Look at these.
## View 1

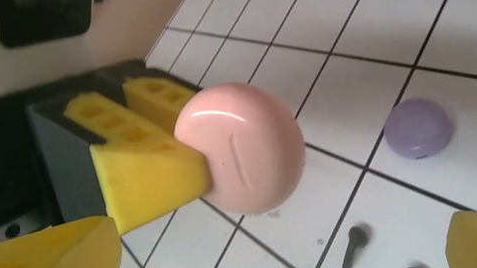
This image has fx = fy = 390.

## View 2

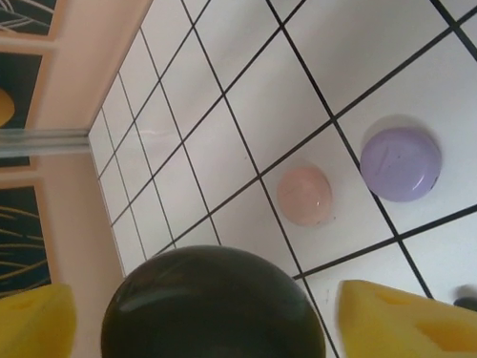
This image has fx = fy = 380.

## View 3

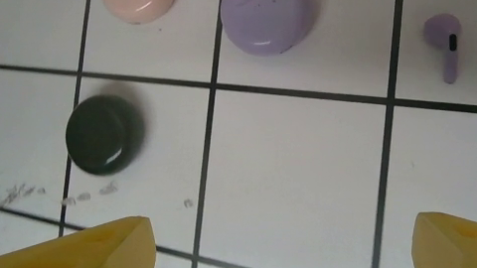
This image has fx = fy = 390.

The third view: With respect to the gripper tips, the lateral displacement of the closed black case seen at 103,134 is 0.103 metres to the left.
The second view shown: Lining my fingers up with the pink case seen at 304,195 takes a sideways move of 0.085 metres to the right.
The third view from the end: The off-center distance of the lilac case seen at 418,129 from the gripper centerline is 0.105 metres to the right.
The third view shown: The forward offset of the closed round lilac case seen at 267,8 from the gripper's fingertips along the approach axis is 0.130 metres.
